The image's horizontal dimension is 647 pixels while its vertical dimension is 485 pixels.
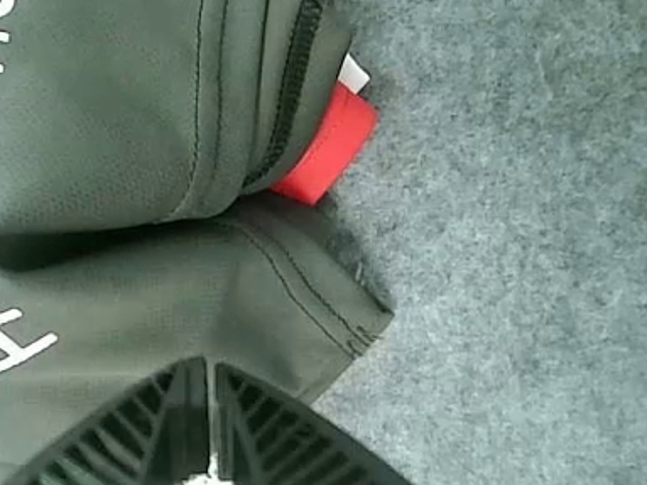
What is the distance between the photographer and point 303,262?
23.1 centimetres

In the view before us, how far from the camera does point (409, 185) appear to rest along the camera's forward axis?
25.5cm

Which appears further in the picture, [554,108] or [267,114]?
[554,108]

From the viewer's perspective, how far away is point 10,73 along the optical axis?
169 mm

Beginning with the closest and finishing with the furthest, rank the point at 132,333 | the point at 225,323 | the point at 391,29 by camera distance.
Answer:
the point at 132,333 < the point at 225,323 < the point at 391,29

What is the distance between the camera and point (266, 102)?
0.669 ft

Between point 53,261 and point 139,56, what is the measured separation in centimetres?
5.6

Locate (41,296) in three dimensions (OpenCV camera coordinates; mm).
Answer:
(-62, 12, 163)

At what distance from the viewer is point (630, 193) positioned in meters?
0.25

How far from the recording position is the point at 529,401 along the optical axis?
260mm

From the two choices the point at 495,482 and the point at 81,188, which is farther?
the point at 495,482

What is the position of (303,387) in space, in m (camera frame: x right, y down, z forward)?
(-0.006, 0.046, 0.243)

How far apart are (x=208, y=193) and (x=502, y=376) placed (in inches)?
4.93

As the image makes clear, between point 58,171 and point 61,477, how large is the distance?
0.276 feet

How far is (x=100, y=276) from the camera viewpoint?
17.4 cm

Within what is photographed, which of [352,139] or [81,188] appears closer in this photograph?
[81,188]

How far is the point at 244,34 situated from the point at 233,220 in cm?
5.0

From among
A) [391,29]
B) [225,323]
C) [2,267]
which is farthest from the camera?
[391,29]

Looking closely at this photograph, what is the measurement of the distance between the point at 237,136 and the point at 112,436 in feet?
0.34

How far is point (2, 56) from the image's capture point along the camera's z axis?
170 mm

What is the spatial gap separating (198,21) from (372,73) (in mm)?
73

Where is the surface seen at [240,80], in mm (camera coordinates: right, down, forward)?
(-22, -43, 200)

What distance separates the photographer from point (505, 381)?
26.0 centimetres
